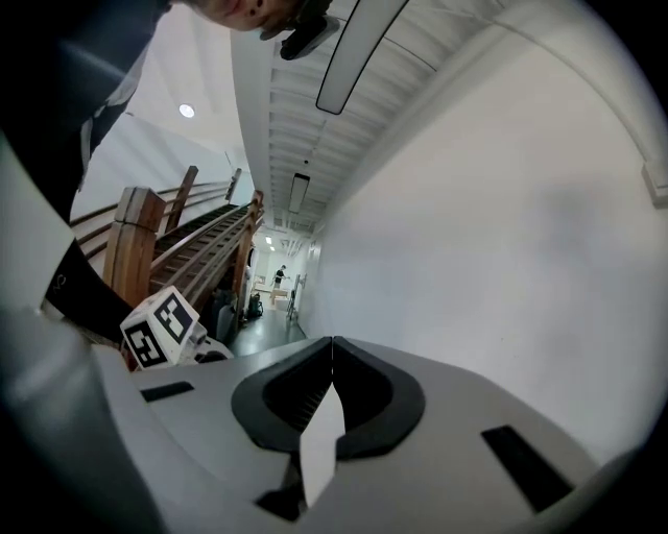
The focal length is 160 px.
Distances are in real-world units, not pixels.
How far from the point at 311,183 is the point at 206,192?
2.588 meters

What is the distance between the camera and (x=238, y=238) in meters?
2.168

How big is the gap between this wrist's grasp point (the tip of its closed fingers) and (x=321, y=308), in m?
1.977

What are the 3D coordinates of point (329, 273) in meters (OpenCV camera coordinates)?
(-0.057, 0.131, 1.994)

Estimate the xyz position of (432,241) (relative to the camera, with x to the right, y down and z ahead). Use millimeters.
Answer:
(438, -98, 633)

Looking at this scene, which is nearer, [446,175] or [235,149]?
[446,175]

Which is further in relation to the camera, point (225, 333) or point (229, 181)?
point (229, 181)

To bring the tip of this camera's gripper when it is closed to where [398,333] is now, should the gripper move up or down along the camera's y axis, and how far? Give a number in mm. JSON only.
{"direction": "down", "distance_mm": 296}

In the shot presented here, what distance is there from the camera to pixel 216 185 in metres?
3.152

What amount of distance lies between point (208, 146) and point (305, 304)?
3844 mm

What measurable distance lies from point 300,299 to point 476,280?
11.728ft

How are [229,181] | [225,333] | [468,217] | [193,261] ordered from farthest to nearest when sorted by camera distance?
1. [229,181]
2. [225,333]
3. [193,261]
4. [468,217]

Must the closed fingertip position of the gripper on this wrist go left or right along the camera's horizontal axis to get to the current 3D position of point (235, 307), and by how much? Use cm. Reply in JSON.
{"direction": "left", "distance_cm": 129.2}

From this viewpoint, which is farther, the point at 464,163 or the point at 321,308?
the point at 321,308

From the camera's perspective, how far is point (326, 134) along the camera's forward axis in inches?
54.71

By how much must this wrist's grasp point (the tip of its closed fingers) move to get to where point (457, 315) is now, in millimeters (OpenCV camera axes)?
(445, 132, 356)

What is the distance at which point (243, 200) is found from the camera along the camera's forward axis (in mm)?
4035

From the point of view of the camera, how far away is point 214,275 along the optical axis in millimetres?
1590

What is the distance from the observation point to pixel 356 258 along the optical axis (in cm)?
135.9

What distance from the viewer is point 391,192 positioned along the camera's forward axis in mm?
997

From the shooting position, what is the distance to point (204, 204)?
2948 mm

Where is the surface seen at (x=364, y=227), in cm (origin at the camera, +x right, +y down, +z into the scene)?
(26.1, -30.0, 130.1)

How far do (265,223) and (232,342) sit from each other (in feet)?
9.248

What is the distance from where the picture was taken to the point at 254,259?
135.49 inches

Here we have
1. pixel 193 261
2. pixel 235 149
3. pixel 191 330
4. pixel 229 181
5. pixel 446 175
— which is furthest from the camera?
pixel 229 181

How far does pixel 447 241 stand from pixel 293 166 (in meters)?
2.173

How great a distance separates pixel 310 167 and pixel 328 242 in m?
1.105
